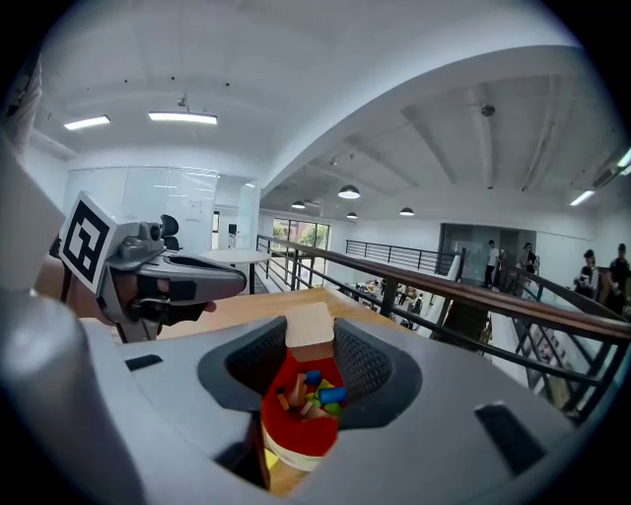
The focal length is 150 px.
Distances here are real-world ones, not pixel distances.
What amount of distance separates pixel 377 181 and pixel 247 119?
498.8 cm

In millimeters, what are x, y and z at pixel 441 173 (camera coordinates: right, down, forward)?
(4217, -2466, 3665)

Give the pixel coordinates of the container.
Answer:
(295,419)

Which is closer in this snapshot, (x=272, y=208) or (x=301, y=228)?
(x=272, y=208)

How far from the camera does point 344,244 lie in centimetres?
875.7

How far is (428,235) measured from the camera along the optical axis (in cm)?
526.9

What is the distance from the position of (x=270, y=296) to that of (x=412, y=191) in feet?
23.19

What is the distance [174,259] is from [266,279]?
127.35 inches

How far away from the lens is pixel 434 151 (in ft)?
9.50

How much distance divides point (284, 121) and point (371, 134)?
2056 millimetres

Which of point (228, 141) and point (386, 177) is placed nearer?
point (228, 141)

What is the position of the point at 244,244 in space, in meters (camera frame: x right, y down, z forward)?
(-1.896, -0.111, 3.884)

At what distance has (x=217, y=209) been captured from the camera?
556.0cm

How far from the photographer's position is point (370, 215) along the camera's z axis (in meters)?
7.27

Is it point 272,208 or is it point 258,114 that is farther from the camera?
point 272,208

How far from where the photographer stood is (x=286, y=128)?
2355mm

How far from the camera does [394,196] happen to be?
6.20m

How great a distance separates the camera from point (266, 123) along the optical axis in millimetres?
2741
